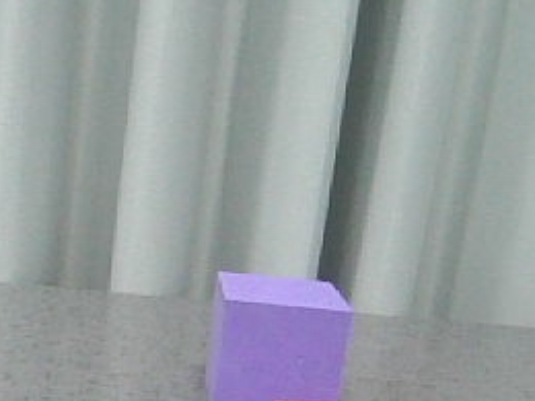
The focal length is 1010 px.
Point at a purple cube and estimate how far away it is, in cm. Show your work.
Location: (280, 332)
Opposite edges: (211, 342), (344, 356)
Size in pixels = sqrt((344 - 211)**2 + (356 - 342)**2) = 134 px
True size ~ 6.3 cm
Distance = focal length * true size / size in pixels = 1010 * 6.3 / 134 = 47.5 cm
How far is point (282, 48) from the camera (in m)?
0.686
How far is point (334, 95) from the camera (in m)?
0.685
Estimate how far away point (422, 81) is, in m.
0.682
